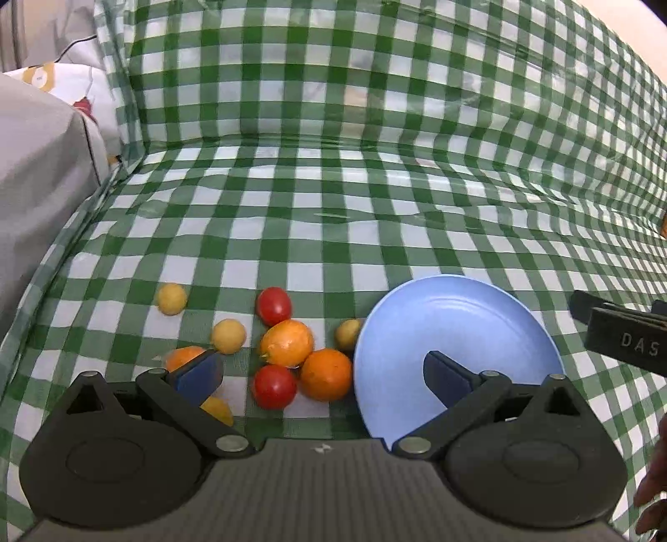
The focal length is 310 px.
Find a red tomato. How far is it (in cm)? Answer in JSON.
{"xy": [274, 385], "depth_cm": 19.8}
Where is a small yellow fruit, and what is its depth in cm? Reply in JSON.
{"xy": [228, 335], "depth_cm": 22.4}
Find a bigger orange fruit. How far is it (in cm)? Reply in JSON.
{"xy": [327, 367], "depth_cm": 20.7}
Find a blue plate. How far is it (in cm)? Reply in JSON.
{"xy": [462, 317], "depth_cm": 27.0}
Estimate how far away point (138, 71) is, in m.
0.319
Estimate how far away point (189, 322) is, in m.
0.245
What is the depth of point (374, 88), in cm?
39.6
